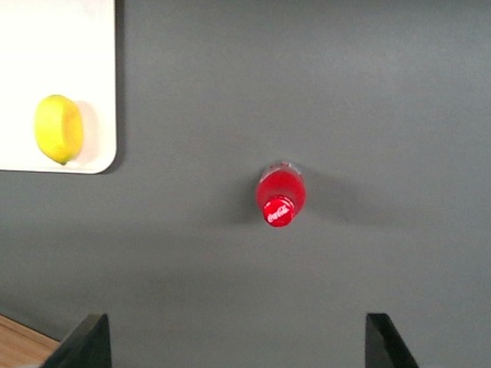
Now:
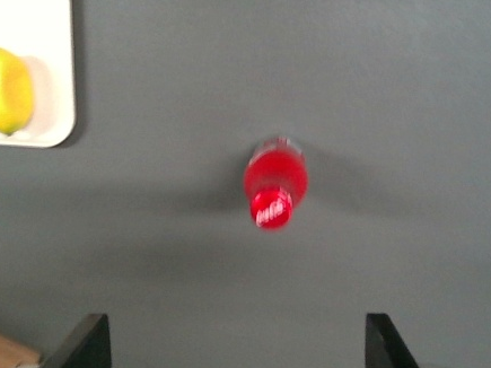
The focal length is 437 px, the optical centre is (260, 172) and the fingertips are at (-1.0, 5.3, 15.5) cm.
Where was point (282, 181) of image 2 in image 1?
[286, 192]
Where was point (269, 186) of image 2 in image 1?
[276, 196]
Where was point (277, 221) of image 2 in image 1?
[283, 221]
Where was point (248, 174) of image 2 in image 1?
[259, 188]
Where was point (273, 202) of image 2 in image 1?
[279, 207]
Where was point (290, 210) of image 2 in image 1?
[293, 214]
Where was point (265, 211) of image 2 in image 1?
[274, 214]
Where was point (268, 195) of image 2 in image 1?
[275, 202]
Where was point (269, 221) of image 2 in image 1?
[277, 220]
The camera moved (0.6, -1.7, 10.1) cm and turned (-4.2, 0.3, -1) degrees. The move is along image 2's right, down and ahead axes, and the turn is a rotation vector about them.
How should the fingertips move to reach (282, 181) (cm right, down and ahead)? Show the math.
Match in image 1: (286, 192)
Lens distortion: small
With the camera's turn undone = (286, 192) rotated by (4.2, -0.3, 1) degrees = (284, 160)
Parallax in y = 160 − 181 = -21 px
Pixels from centre = 160 − 172 = -12 px
Depth = (focal length × move down − pixels from centre × move ahead) ÷ parallax = (437 × (-1.7) − (-12) × 10.1) ÷ (-21) = (-742.9 − (-121.2)) ÷ (-21) = -621.7 ÷ (-21) = 29.6 cm
Right of the camera = (x − centre x) × depth ÷ focal length = (282 − 260) × 29.6 ÷ 437 = 1.5 cm
Down from the camera = (y − centre y) × depth ÷ focal length = (181 − 172) × 29.6 ÷ 437 = 0.6 cm
Offset = (right, down, depth) − fingertips = (1.5, 0.6, 29.6) − (-1.0, 5.3, 15.5) = (2.5, -4.7, 14.1) cm
Would the fingertips close on that exact spot? no
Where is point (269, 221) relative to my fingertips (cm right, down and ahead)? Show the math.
Match in image 1: (277, 220)
Lens distortion: small
With the camera's turn undone = (277, 220) rotated by (4.2, -0.3, 1) degrees = (274, 188)
Parallax in y = 188 − 221 = -33 px
Pixels from centre = 188 − 172 = 16 px
Depth = (focal length × move down − pixels from centre × move ahead) ÷ parallax = (437 × (-1.7) − 16 × 10.1) ÷ (-33) = (-742.9 − 161.6) ÷ (-33) = -904.5 ÷ (-33) = 27.4 cm
Right of the camera = (x − centre x) × depth ÷ focal length = (269 − 260) × 27.4 ÷ 437 = 0.6 cm
Down from the camera = (y − centre y) × depth ÷ focal length = (221 − 172) × 27.4 ÷ 437 = 3.1 cm
Offset = (right, down, depth) − fingertips = (0.6, 3.1, 27.4) − (-1.0, 5.3, 15.5) = (1.6, -2.2, 11.9) cm
Would the fingertips close on that exact spot? no
